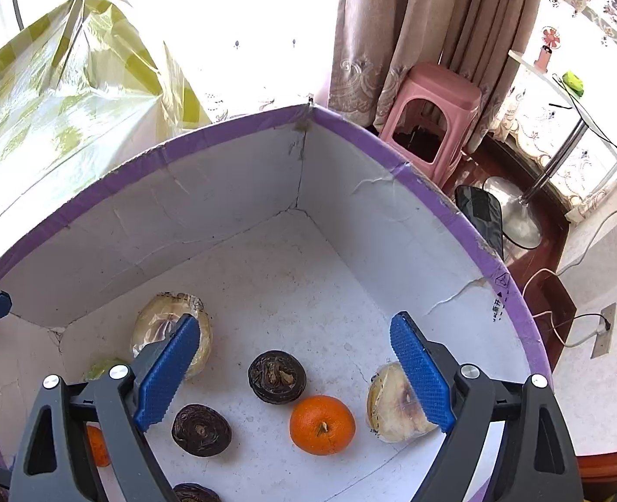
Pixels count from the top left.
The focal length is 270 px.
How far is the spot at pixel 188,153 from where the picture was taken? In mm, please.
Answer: around 143 millimeters
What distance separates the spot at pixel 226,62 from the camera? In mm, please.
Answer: around 730 millimeters
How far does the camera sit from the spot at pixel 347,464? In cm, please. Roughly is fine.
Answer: around 16 centimeters
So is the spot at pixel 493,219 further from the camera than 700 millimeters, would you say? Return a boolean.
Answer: true
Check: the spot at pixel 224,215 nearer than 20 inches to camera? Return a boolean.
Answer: true
